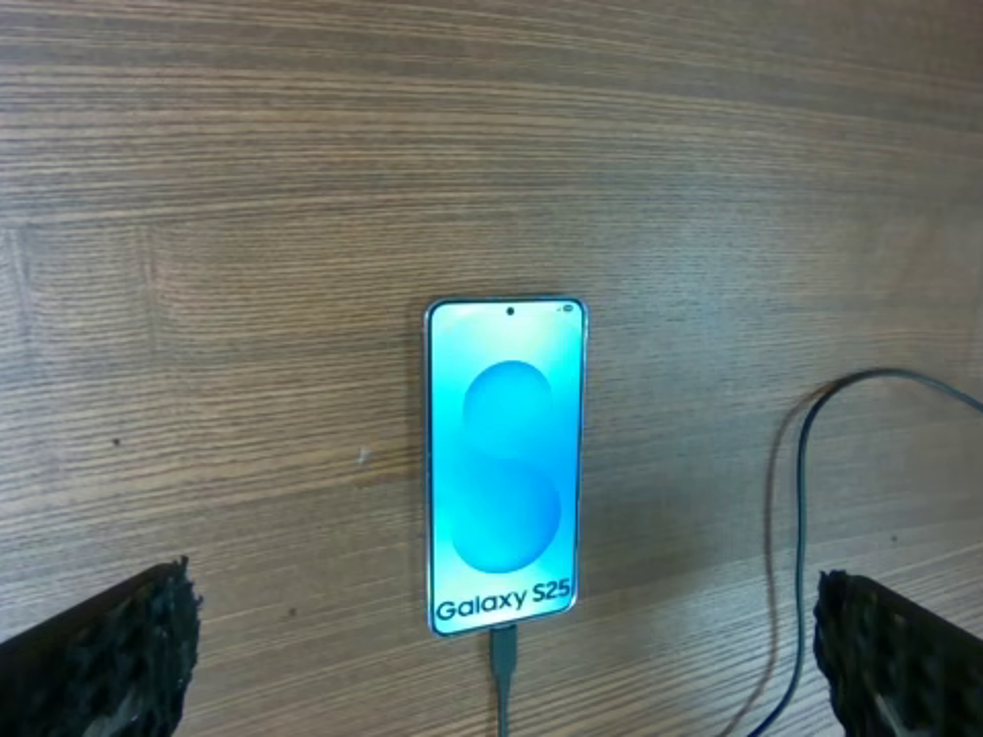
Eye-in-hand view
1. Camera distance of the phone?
~27.3 cm
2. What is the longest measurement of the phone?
~14.3 cm
